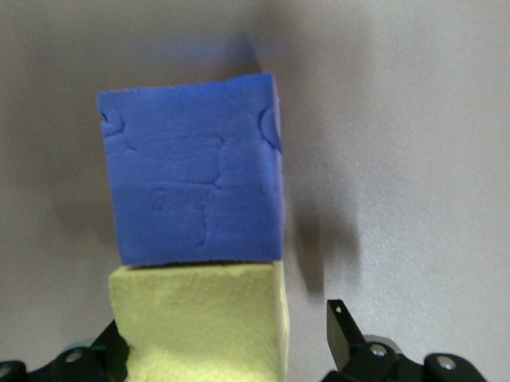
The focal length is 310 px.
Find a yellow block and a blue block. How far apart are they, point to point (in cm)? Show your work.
Yellow block: pixel (201, 322), depth ≈ 10.7 cm
Blue block: pixel (194, 150), depth ≈ 10.3 cm
Offset in the image plane ≈ 5.9 cm
Depth offset = 10.7 - 10.3 = 0.4 cm
Distance = √(offset in the image plane² + depth offset²) = √(5.9² + 0.4²) = 5.9 cm
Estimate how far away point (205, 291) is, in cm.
10.5
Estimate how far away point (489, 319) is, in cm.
15.5
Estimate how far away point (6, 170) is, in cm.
17.3
